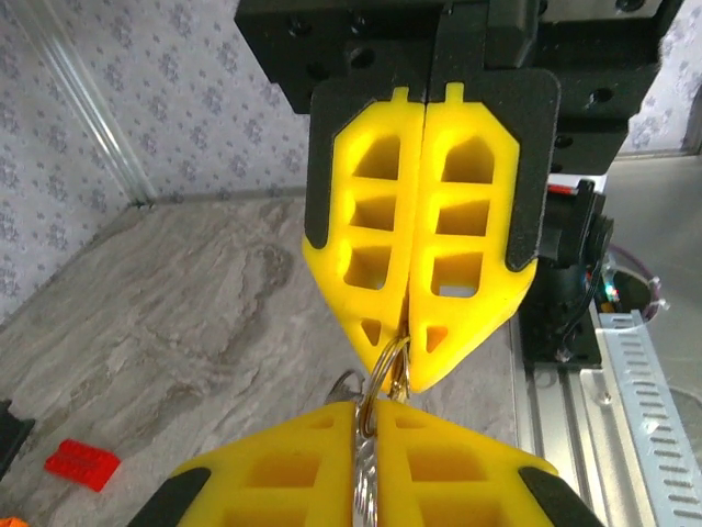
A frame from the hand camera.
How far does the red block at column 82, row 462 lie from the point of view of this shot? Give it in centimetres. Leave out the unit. 40.9
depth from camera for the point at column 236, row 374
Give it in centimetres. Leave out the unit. 48.0
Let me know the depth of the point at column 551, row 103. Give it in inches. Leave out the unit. 3.3
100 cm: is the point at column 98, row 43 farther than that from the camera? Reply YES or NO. NO
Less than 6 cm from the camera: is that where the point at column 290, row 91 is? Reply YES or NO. NO
